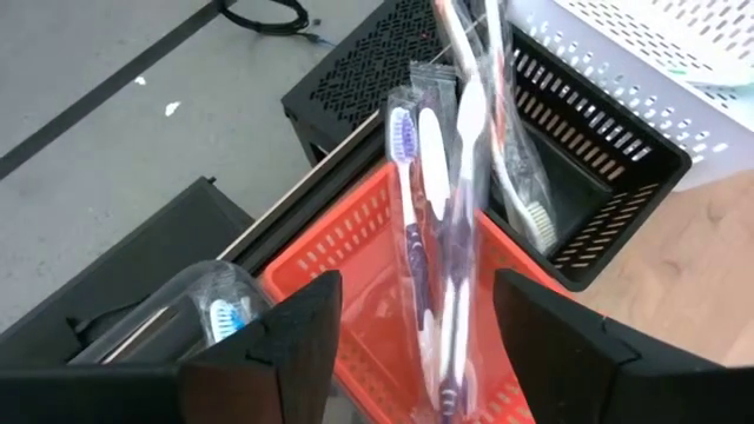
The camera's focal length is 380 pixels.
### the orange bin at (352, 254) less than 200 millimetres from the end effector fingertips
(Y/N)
Y

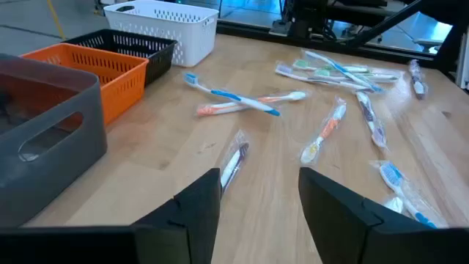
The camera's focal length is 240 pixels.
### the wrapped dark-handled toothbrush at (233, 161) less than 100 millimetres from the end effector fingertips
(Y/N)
N

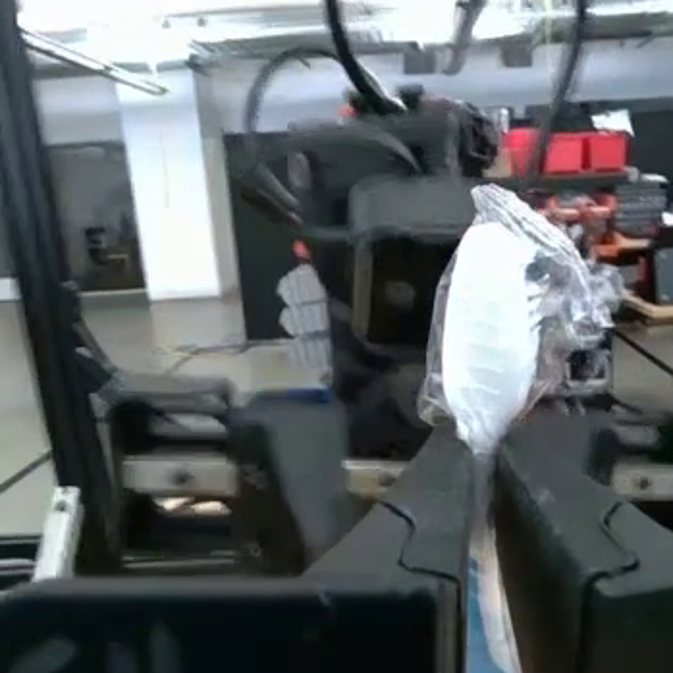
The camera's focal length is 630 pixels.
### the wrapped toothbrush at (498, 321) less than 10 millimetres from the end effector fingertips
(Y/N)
N

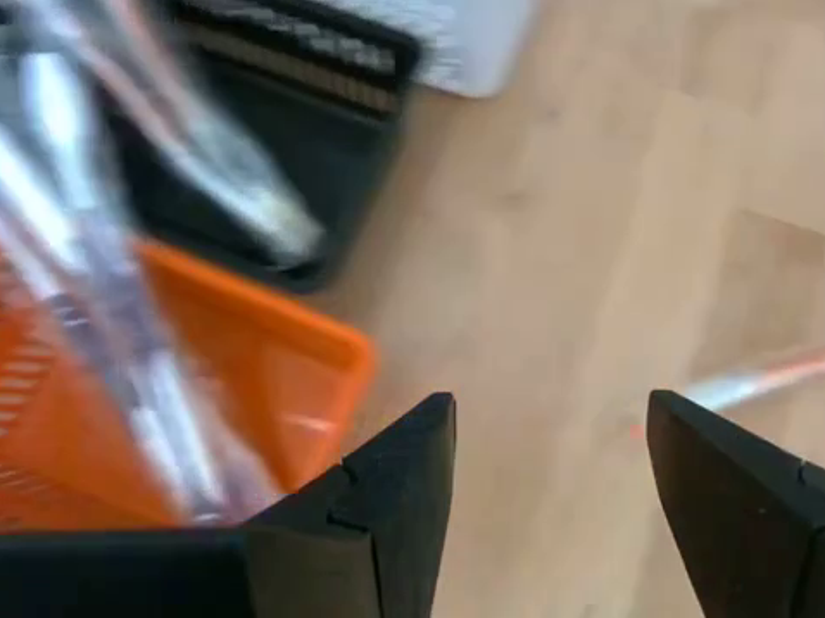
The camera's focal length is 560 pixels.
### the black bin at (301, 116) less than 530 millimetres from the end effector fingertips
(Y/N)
Y

